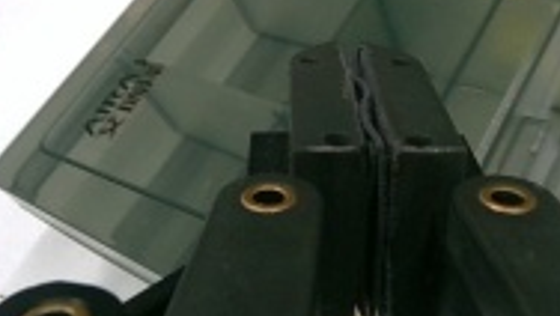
**Question:** Tell me the distance from the viewpoint to the point at column 329, row 126.
**Answer:** 8.6 cm

**Question:** Out of the point at column 254, row 7 and the point at column 96, row 242, which is closer in?
**Answer:** the point at column 96, row 242

**Question:** From the camera, how far is the point at column 58, row 314?
**Answer:** 6.4 cm

**Question:** Check whether the point at column 519, row 87 lies at a greater depth than the point at column 215, row 25.
**Answer:** no

**Question:** Estimate the distance from the camera to the point at column 287, row 37.
**Answer:** 22.3 cm

**Question:** Estimate how far the point at column 287, row 37 lies from the point at column 96, row 242 in the physical scene.
**Answer:** 9.9 cm

